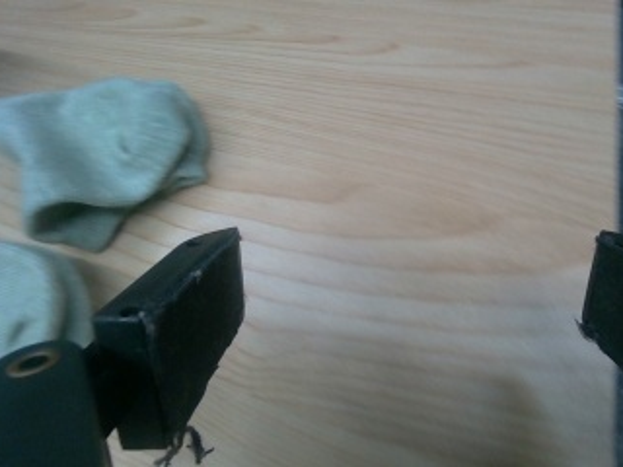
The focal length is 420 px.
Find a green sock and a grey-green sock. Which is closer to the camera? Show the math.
Green sock: at (24, 292), depth ≈ 12.2 cm
Grey-green sock: at (104, 141), depth ≈ 16.6 cm
Compare the depths: 12.2 < 16.6
Closer to the camera: green sock
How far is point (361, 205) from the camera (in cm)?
16.1
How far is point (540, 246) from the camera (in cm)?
14.7
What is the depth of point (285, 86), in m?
0.21
